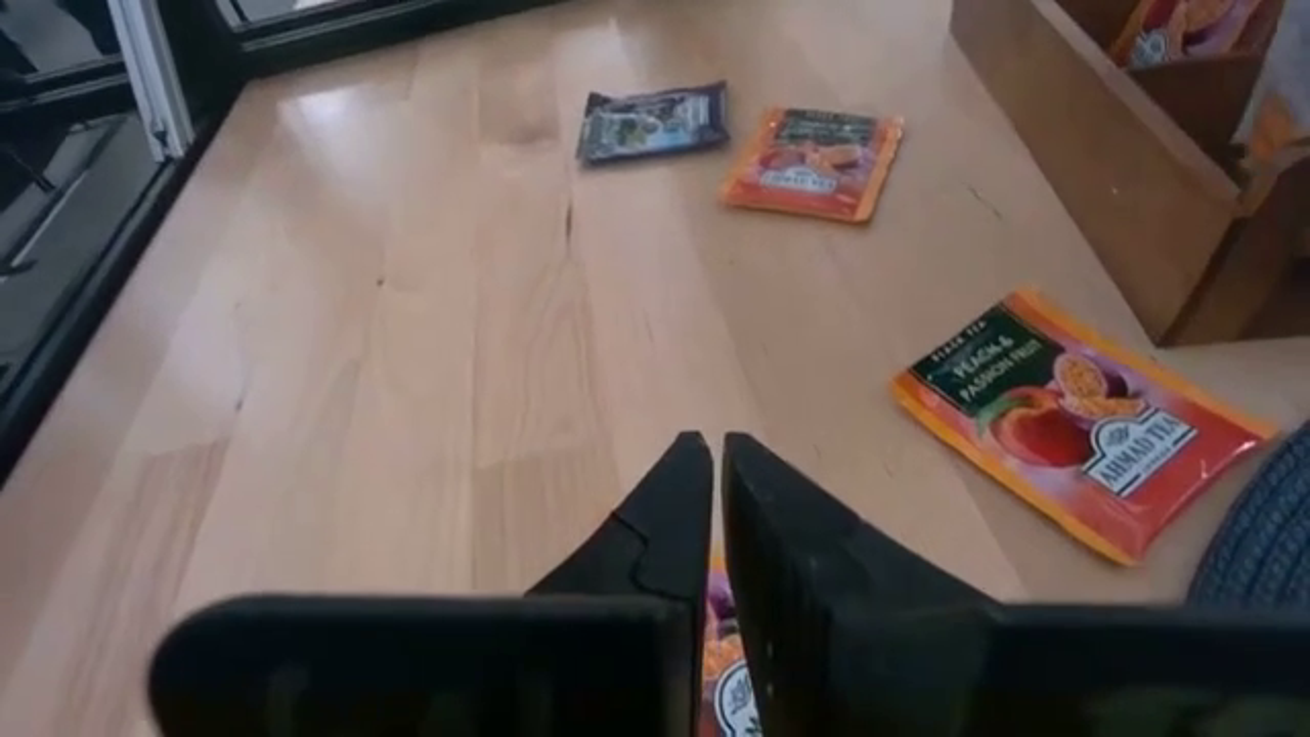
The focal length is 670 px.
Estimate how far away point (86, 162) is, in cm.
44.5
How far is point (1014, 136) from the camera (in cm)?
28.4
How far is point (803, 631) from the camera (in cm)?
6.9
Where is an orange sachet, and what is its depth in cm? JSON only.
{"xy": [811, 166], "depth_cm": 28.8}
